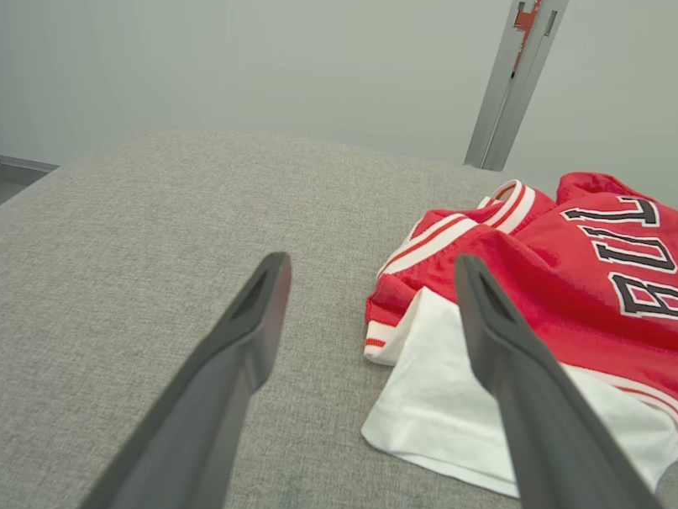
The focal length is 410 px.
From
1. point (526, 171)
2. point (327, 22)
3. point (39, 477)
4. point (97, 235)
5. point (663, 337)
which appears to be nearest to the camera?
point (39, 477)

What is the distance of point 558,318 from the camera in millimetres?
225

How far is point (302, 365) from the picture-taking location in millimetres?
200

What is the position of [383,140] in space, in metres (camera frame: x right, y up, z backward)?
(0.080, 0.203, -0.725)

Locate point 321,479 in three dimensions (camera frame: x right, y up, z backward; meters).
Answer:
(-0.007, -0.088, -0.163)

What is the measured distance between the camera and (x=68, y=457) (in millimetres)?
163

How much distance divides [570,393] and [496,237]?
0.533 ft

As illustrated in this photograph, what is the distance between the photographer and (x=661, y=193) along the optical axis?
69.0cm

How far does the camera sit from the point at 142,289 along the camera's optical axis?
0.231m

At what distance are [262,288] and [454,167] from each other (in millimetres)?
368

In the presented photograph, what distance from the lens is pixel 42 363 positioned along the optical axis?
19.2cm

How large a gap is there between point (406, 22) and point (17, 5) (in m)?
0.656

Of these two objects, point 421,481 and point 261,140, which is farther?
point 261,140

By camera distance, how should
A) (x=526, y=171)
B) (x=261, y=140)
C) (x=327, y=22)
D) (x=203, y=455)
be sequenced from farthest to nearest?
(x=526, y=171) > (x=327, y=22) > (x=261, y=140) > (x=203, y=455)

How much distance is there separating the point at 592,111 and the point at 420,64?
0.952 feet

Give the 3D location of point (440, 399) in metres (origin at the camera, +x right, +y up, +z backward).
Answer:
(0.044, -0.062, -0.175)

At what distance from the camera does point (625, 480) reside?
5.3 cm

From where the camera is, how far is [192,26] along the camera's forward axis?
664 mm

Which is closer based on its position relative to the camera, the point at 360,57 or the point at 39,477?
the point at 39,477

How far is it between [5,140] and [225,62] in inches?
20.73

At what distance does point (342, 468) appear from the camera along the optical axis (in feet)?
0.547

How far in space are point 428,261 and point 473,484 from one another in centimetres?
10.4

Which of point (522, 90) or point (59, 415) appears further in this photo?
point (522, 90)
